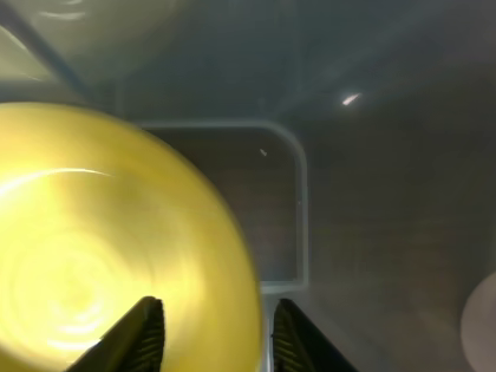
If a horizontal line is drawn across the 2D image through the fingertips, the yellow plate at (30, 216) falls above it.
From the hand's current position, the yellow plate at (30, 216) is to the left.
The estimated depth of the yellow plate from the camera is 5.3 inches.
